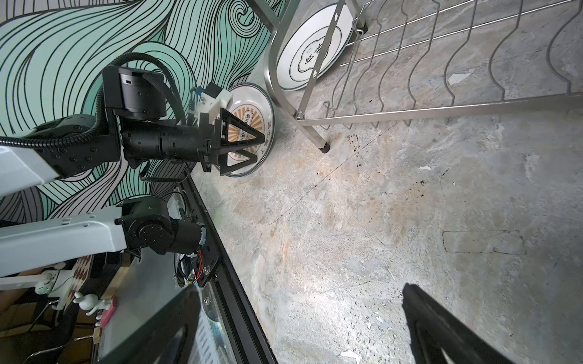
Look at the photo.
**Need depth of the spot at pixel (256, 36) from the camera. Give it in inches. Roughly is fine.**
26 in.

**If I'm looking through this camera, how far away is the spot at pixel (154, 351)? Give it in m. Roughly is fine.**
0.07 m.

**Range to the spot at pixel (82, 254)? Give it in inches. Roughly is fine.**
13 in.

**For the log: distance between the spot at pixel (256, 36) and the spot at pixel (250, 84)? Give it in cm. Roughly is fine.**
24 cm.

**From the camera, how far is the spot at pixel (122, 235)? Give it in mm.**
334 mm.

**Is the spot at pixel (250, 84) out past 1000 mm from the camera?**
Nope.

